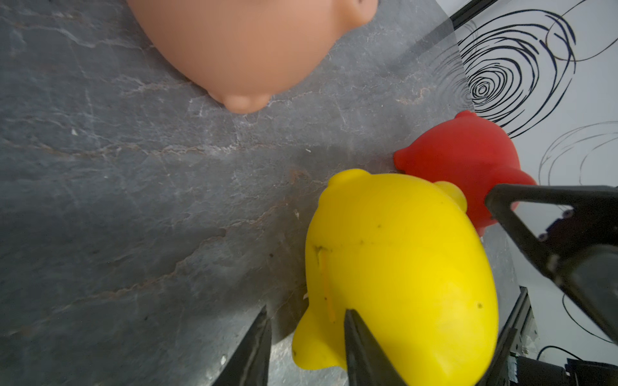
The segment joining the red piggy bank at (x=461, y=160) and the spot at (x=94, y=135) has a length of 10.4 inches.
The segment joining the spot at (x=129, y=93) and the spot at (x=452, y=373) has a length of 7.5 inches.
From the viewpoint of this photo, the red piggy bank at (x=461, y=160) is 8.0 inches away.
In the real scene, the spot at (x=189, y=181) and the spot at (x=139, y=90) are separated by 2.0 inches, point to point.
